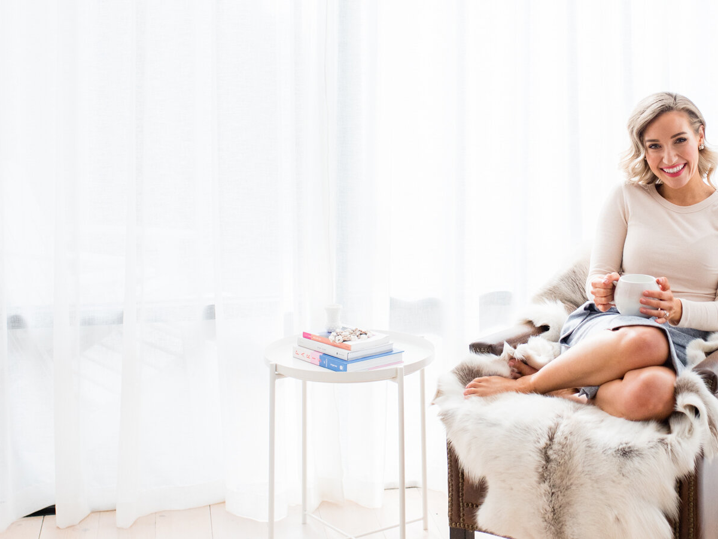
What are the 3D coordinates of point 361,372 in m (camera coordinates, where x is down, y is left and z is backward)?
(0.26, 0.00, -1.57)

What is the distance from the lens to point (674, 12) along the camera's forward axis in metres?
2.26

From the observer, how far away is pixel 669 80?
7.46 feet

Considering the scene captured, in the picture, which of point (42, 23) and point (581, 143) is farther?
point (581, 143)

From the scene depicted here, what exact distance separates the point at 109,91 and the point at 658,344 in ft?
5.59

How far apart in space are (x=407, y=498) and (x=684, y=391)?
1126 millimetres

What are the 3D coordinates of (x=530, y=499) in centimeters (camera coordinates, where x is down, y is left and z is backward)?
(50, -37, -136)

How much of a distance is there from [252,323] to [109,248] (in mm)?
516

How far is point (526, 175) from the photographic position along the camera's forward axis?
7.17 feet

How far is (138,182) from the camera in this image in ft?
6.20

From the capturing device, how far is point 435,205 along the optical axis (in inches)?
85.1

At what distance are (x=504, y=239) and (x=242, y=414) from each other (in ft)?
3.64

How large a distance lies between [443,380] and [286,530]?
79 centimetres

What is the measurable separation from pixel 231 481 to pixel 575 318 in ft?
3.96

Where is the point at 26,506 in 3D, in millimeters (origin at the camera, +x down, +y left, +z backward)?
(769, 1077, -1930)

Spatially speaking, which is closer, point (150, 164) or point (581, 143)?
point (150, 164)

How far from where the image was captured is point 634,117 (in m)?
1.89

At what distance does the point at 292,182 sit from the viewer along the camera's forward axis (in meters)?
2.00

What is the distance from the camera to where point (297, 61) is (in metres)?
1.96

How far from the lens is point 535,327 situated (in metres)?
1.85

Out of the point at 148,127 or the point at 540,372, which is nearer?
the point at 540,372

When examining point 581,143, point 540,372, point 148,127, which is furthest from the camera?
point 581,143

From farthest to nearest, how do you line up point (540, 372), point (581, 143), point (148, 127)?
point (581, 143) > point (148, 127) > point (540, 372)
